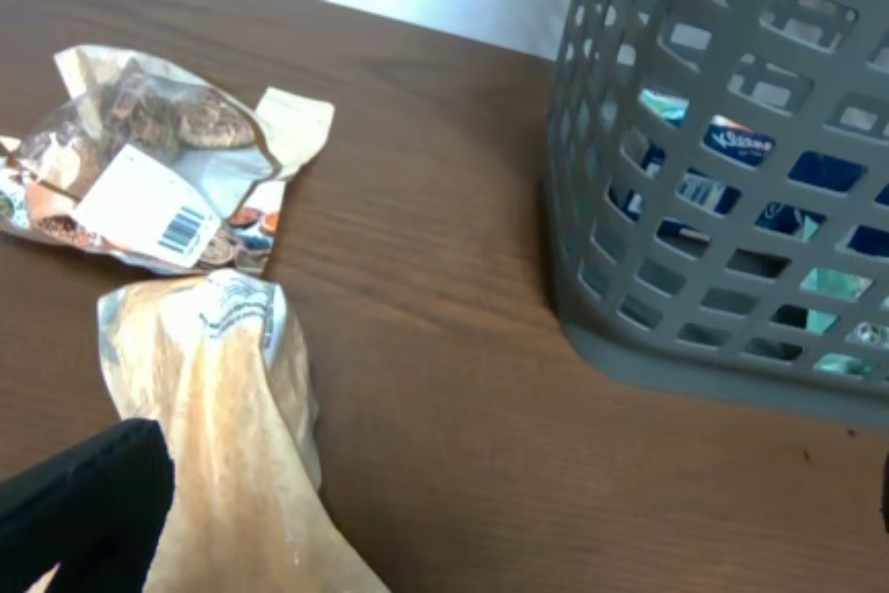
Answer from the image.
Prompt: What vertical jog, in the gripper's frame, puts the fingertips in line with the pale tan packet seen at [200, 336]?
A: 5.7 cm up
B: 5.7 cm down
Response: B

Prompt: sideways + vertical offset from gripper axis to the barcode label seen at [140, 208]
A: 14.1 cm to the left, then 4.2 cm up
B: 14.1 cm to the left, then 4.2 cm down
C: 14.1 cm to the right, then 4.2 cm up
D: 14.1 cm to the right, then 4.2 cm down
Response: B

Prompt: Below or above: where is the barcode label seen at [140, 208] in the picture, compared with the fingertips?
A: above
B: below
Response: A

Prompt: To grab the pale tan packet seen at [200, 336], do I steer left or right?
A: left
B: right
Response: A

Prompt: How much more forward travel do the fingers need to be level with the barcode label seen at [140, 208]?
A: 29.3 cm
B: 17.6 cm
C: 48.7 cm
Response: B

